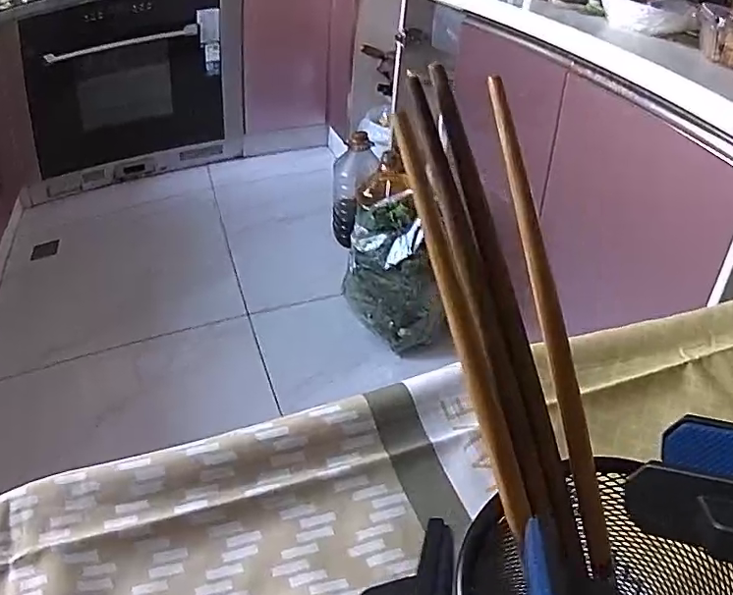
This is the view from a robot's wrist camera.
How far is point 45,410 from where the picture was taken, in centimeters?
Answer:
130.4 cm
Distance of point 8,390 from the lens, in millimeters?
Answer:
1358 mm
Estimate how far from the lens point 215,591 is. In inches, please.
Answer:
9.1 in
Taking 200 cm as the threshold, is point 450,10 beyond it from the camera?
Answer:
Nope
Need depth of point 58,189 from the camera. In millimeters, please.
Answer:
2160 mm
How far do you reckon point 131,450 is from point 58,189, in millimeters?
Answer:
1405 mm
